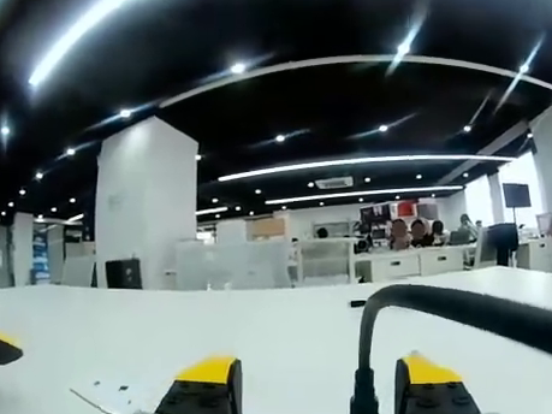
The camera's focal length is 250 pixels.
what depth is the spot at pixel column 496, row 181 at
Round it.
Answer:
171 in
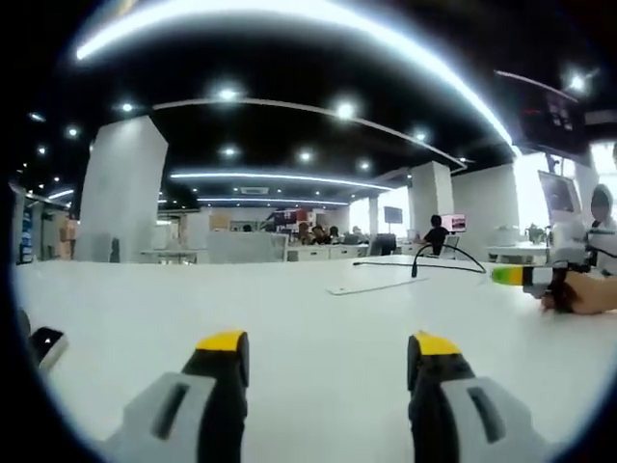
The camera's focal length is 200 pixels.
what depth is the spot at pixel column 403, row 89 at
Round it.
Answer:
86 in
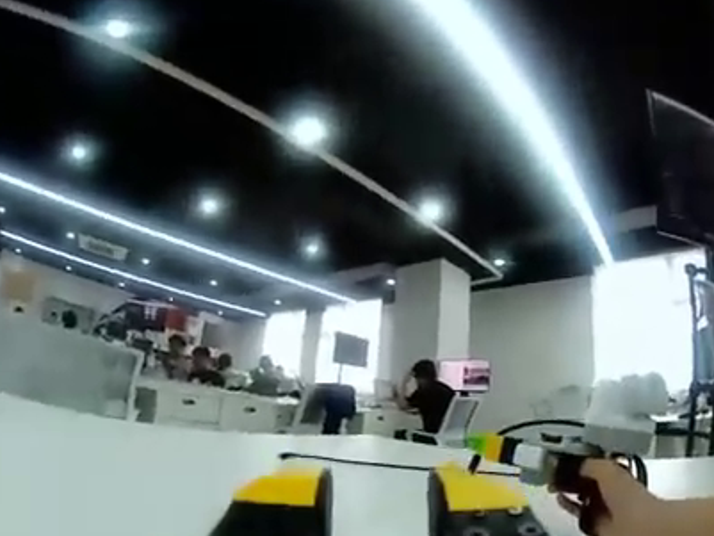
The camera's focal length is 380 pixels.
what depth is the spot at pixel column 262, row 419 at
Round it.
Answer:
88 in
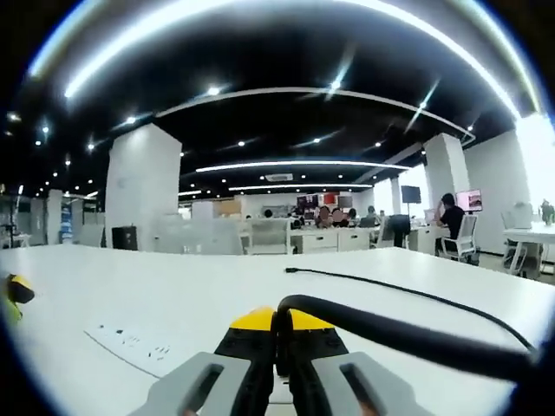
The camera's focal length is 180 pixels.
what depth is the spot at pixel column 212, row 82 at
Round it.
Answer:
79 in
